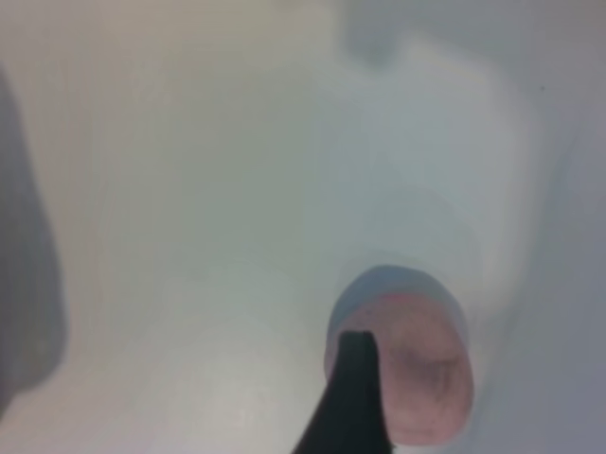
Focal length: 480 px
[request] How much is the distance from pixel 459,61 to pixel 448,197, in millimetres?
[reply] 65 mm
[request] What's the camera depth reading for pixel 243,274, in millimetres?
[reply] 242 mm
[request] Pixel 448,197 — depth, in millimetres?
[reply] 239 mm
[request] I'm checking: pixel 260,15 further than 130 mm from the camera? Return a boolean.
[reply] true
